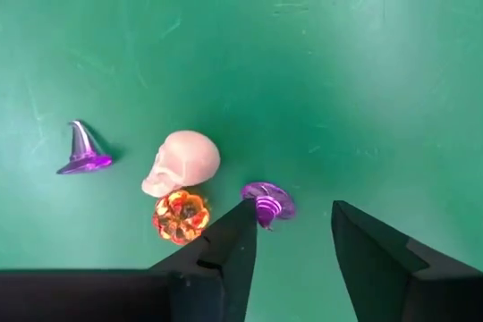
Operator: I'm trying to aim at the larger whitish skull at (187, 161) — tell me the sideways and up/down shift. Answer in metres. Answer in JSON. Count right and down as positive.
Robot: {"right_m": -0.037, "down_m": -0.022}
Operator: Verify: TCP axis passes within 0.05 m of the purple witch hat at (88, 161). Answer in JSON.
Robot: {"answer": false}
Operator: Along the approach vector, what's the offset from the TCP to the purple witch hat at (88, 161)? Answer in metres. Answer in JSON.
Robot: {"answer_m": 0.014}
